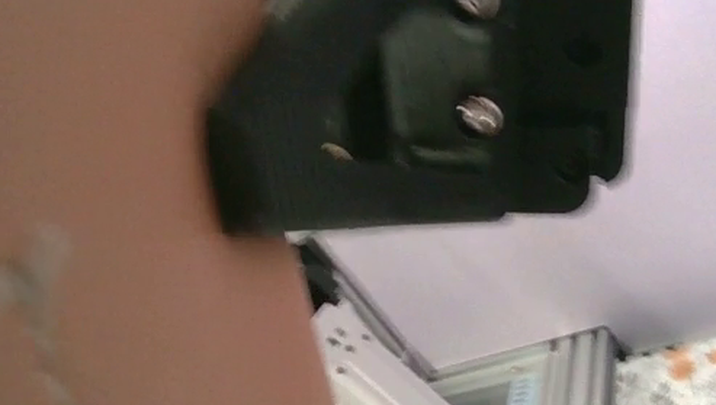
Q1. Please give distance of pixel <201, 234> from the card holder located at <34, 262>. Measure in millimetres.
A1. Roughly 18 millimetres in a straight line.

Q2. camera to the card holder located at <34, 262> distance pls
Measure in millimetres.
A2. Depth: 52 millimetres.

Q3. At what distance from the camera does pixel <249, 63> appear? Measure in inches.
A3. 2.9 inches, roughly.

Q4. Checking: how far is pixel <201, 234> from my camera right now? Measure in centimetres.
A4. 6.7 centimetres, roughly.

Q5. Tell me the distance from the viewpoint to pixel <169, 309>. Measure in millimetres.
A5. Roughly 63 millimetres.

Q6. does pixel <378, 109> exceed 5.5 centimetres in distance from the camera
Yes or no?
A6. Yes.

